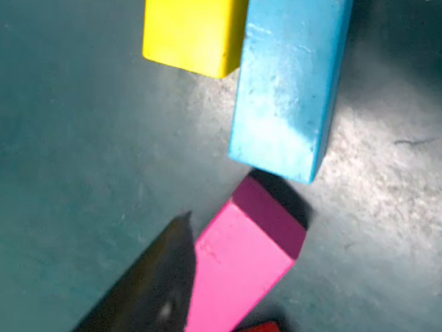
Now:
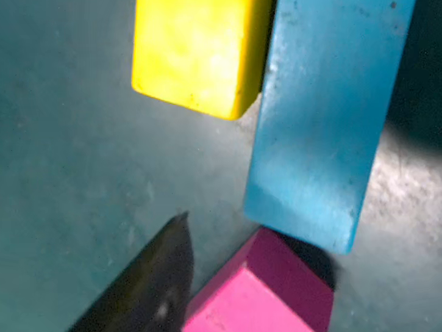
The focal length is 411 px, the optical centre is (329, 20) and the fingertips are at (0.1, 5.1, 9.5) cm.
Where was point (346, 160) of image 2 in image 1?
[306, 105]
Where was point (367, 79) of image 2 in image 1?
[319, 38]
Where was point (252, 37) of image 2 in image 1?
[234, 12]
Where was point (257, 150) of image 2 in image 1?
[238, 103]
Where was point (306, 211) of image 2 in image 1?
[277, 150]
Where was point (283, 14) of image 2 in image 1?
out of view
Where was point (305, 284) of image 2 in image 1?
[280, 219]
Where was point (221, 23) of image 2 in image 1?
[210, 2]
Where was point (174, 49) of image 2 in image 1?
[175, 23]
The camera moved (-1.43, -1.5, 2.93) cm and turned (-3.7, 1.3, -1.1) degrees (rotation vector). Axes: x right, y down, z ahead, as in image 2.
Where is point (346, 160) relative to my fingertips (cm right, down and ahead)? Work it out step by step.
Same point in image 1: (306, 105)
Lens distortion: small
Corrected for the turn = (306, 105) rotated by (3.7, -1.3, 1.1) degrees = (296, 77)
Shift in y = 77 − 160 = -83 px
Pixels from centre = 77 − 20 = 57 px
Depth = (focal length × move down − pixels from centre × move ahead) / shift = (411 × (-1.5) − 57 × 2.93) / (-83) = (-616.5 − 167.01) / (-83) = -783.51 / (-83) = 9.4 cm
Right of the camera ≈ 0.4 cm
Down from the camera ≈ 3.0 cm
From the fingertips = (right, down, depth) − fingertips = (0.4, 3.0, 9.4) − (0.1, 5.1, 9.5) = (0.3, -2.1, -0.1) cm
Between the fingers? no
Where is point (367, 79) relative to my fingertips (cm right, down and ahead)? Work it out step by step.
Same point in image 1: (319, 38)
Lens distortion: small
Corrected for the turn = (319, 38) rotated by (3.7, -1.3, 1.1) degrees = (310, 11)
Shift in y = 11 − 79 = -68 px
Pixels from centre = 11 − 20 = -9 px
Depth = (focal length × move down − pixels from centre × move ahead) / shift = (411 × (-1.5) − (-9) × 2.93) / (-68) = (-616.5 − (-26.37)) / (-68) = -590.13 / (-68) = 8.7 cm
Right of the camera = (x − centre x) × depth / focal length = (367 − 329) × 8.7 / 411 = 0.8 cm
Down from the camera = (y − centre y) × depth / focal length = (79 − 20) × 8.7 / 411 = 1.2 cm
From the fingertips = (right, down, depth) − fingertips = (0.8, 1.2, 8.7) − (0.1, 5.1, 9.5) = (0.7, -3.9, -0.8) cm
Between the fingers? no
